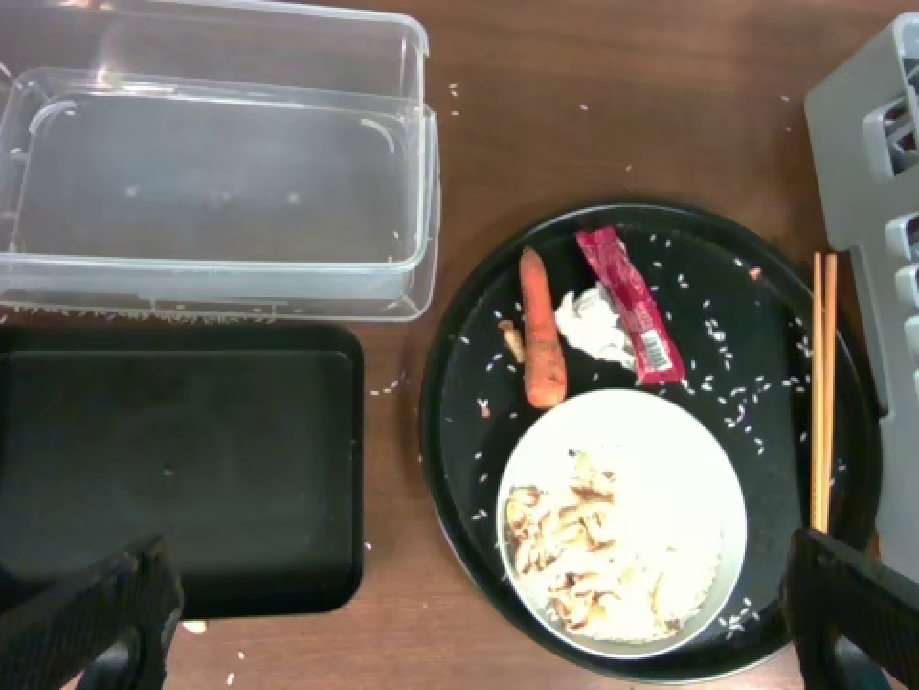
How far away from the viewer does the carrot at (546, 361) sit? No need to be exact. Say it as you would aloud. eighteen inches
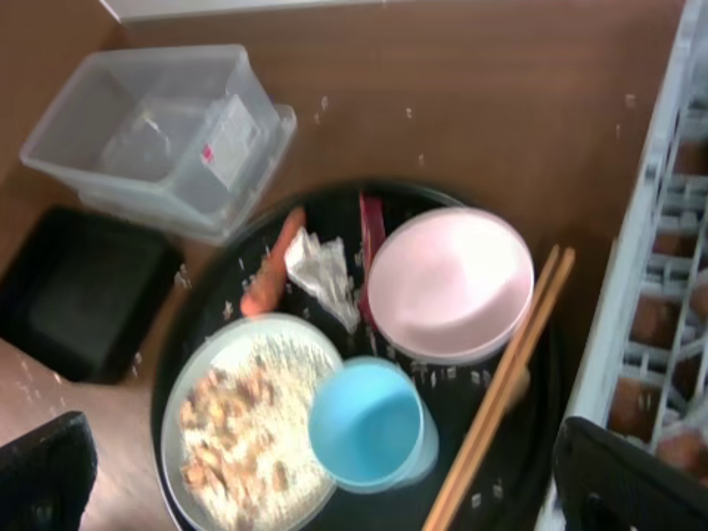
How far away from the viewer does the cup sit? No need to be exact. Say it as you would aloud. fourteen inches
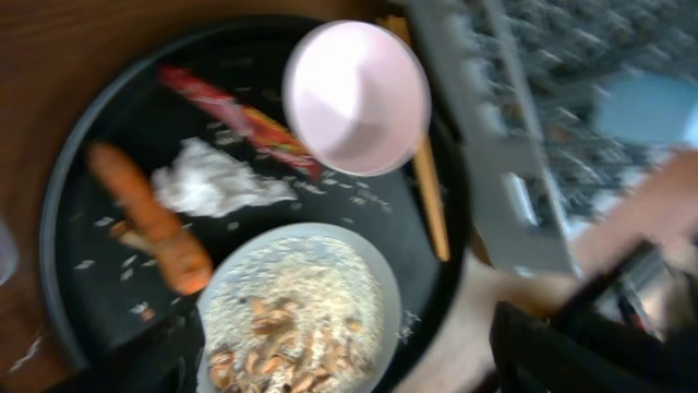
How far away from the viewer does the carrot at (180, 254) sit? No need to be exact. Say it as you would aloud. ten inches
